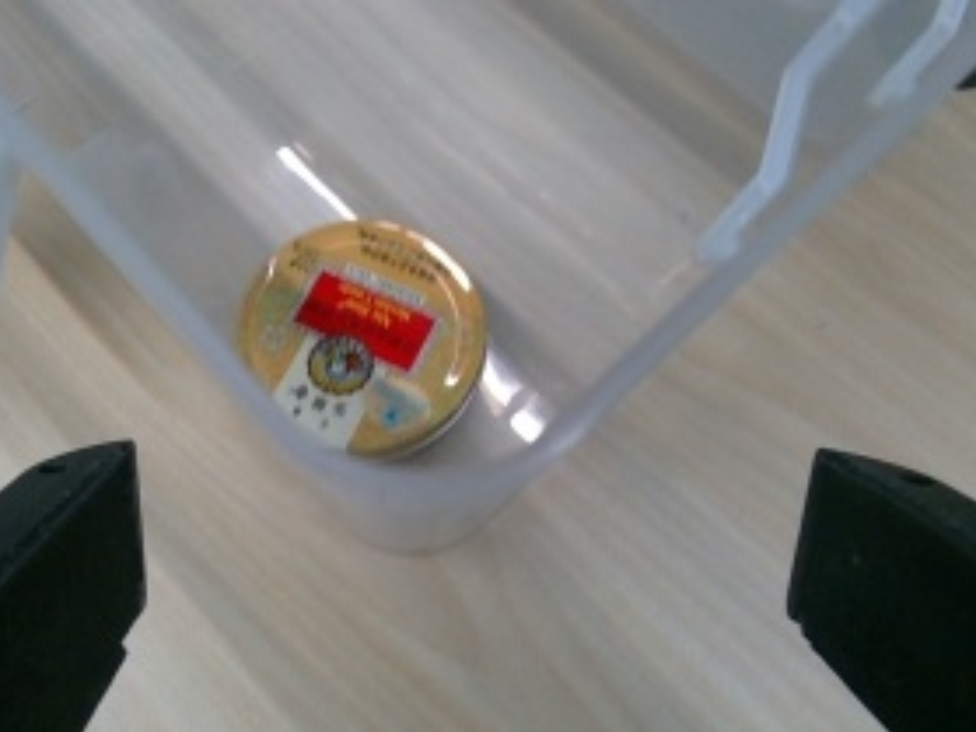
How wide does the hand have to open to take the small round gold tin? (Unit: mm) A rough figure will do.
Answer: Around 70 millimeters
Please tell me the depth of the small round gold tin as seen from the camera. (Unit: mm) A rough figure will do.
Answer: Around 217 millimeters
